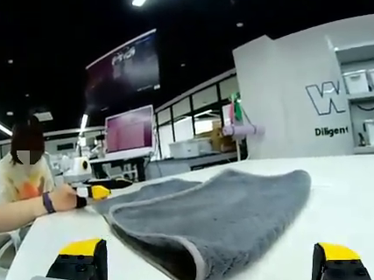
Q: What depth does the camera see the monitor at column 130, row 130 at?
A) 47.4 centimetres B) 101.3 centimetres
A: B
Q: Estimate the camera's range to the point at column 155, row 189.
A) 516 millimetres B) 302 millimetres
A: A
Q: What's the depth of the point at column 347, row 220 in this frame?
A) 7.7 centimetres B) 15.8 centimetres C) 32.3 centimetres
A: B
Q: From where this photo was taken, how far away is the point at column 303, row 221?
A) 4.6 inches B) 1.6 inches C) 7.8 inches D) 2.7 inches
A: C
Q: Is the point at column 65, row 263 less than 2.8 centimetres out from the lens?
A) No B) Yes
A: A
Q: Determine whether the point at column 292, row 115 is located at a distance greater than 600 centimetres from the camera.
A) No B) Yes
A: A
